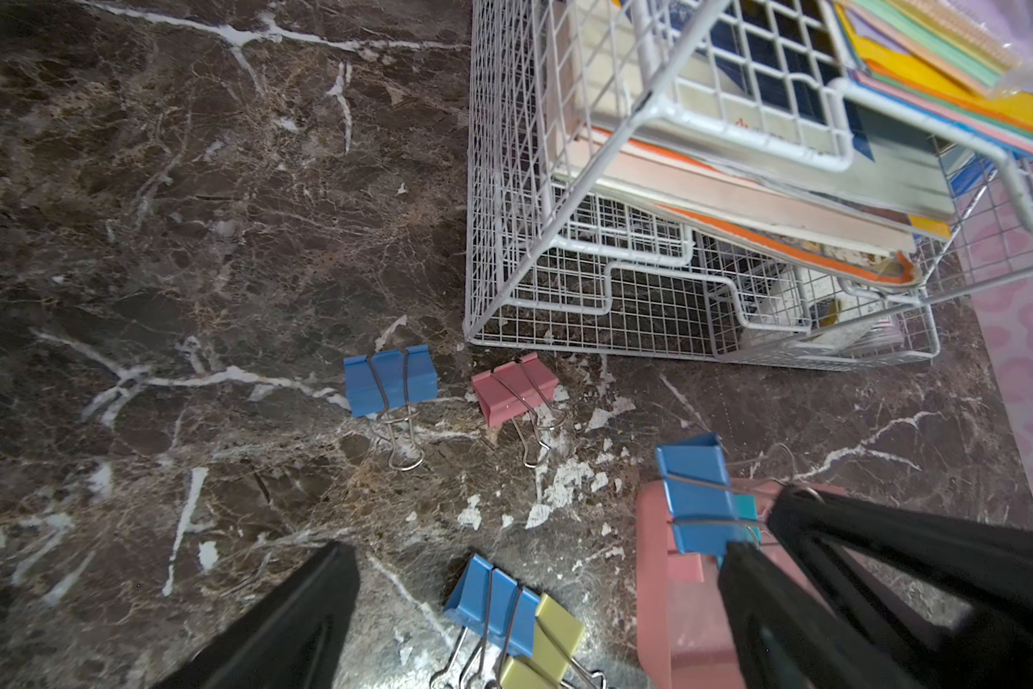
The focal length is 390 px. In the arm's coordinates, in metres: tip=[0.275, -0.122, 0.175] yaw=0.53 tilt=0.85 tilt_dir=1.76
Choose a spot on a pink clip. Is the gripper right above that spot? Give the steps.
Pink clip: pixel (499, 403)
Spot straight below the gripper: (446, 513)
Error right in the picture ≈ 0.024 m
Error up in the picture ≈ 0.060 m
Picture right, in the arm's axes = (cos(yaw), sin(yaw)) = (cos(0.53), sin(0.53)) = (0.863, 0.506)
Picture up, in the arm's axes = (-sin(yaw), cos(yaw)) = (-0.506, 0.863)
Move = error right · picture right + error up · picture up = 0.024 · (0.863, 0.506) + 0.060 · (-0.506, 0.863) = (-0.010, 0.064) m
New position = tip + move = (0.275, -0.122) + (-0.010, 0.064) = (0.265, -0.058) m
Length of the move = √((-0.010)² + 0.064²) = 0.065 m
Lined up (within 0.02 m)? 0.065 ≥ 0.02, so no
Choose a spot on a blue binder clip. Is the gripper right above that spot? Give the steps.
Blue binder clip: pixel (388, 379)
Spot straight below the gripper: (446, 513)
Error right in the picture ≈ -0.042 m
Error up in the picture ≈ 0.070 m
Picture right, in the arm's axes = (cos(yaw), sin(yaw)) = (cos(0.53), sin(0.53)) = (0.863, 0.506)
Picture up, in the arm's axes = (-sin(yaw), cos(yaw)) = (-0.506, 0.863)
Move = error right · picture right + error up · picture up = -0.042 · (0.863, 0.506) + 0.070 · (-0.506, 0.863) = (-0.072, 0.039) m
New position = tip + move = (0.275, -0.122) + (-0.072, 0.039) = (0.203, -0.083) m
Length of the move = √((-0.072)² + 0.039²) = 0.082 m
Lined up (within 0.02 m)? 0.082 ≥ 0.02, so no
